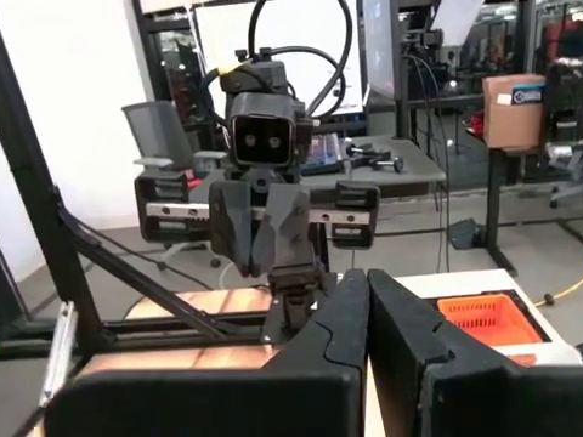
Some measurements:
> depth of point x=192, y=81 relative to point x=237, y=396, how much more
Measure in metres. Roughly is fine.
3.4 m
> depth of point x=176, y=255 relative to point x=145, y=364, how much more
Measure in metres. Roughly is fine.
2.4 m
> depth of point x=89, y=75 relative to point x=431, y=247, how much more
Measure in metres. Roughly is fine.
0.4 m
